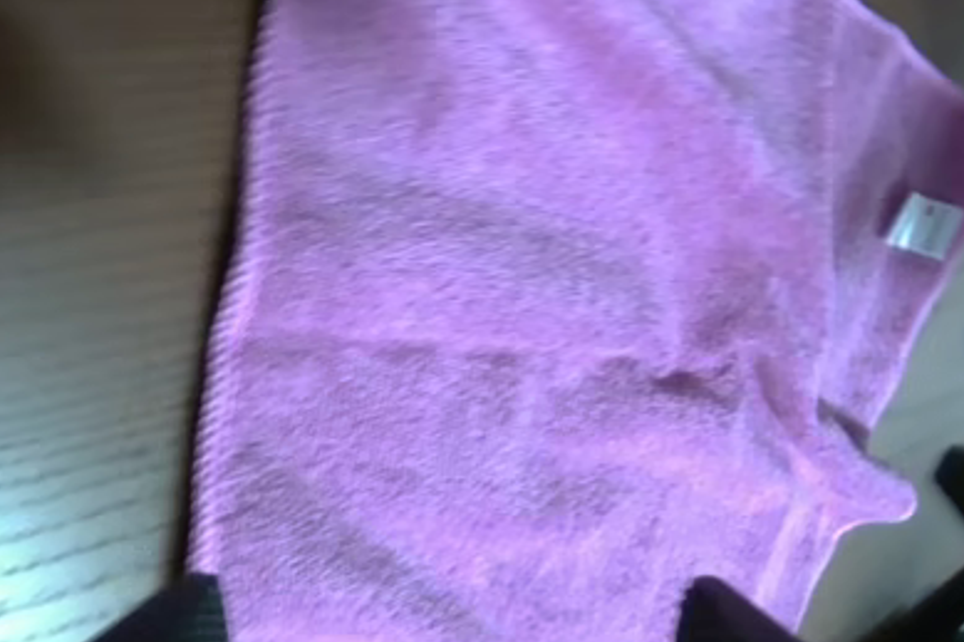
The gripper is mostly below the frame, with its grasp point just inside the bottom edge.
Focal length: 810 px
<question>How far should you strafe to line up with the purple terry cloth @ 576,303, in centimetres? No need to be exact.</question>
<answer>4 right</answer>
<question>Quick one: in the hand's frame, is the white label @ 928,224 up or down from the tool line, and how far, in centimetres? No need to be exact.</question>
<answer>3 down</answer>
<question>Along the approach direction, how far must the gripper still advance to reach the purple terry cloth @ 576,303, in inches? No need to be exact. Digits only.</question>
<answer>5</answer>
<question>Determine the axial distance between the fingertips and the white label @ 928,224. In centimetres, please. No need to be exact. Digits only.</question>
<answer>24</answer>
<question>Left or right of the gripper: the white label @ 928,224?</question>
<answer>right</answer>
